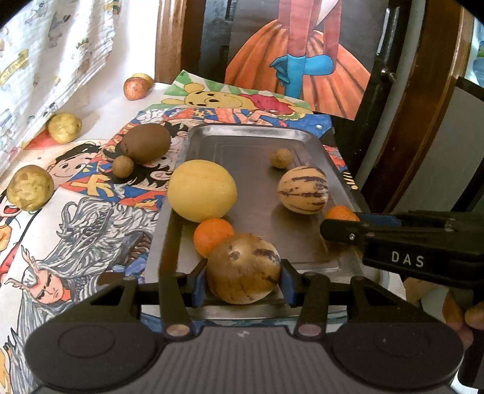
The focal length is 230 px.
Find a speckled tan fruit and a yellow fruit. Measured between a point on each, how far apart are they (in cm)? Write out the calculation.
Speckled tan fruit: pixel (244, 264), depth ≈ 12.7 cm
Yellow fruit: pixel (202, 189), depth ≈ 17.9 cm
Difference in the image plane ≈ 5.8 cm
Depth difference = 17.9 − 12.7 = 5.2 cm
Total distance = √(difference in the image plane² + depth difference²) = √(5.8² + 5.2²) = 7.8 cm
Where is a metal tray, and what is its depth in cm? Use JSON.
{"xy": [241, 148], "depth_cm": 31.9}
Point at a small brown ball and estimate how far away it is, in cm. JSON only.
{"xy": [123, 166], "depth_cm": 22.5}
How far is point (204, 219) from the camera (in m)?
0.189
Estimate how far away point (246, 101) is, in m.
0.505
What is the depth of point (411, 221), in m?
0.159
